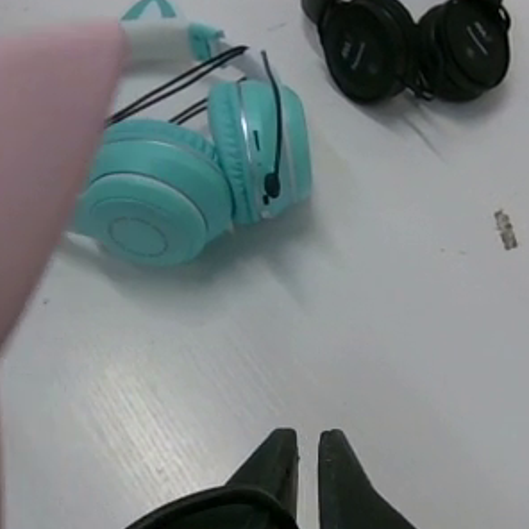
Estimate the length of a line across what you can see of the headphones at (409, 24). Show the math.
True size ~ 13.9 cm
Endpoints: (315, 24), (510, 24)
Size in the image = 510 - 315 = 195 px
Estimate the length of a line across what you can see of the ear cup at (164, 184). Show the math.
True size ~ 7.8 cm
Endpoints: (137, 261), (185, 128)
Size in the image = sqrt((185 - 137)**2 + (261 - 128)**2) = 141 px
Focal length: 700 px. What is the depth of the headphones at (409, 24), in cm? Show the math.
Depth = focal length * true size / size in the image = 700 * 13.9 / 195 = 49.9 cm
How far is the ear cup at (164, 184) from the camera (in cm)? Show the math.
Depth = focal length * true size / size in the image = 700 * 7.8 / 141 = 38.7 cm
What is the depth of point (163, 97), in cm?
47.6
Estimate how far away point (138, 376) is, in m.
0.39
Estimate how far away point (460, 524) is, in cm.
36.4
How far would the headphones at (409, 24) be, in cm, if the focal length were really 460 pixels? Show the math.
Depth = focal length * true size / size in the image = 460 * 13.9 / 195 = 32.8 cm
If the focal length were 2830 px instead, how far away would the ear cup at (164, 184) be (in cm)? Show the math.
Depth = focal length * true size / size in the image = 2830 * 7.8 / 141 = 156.6 cm
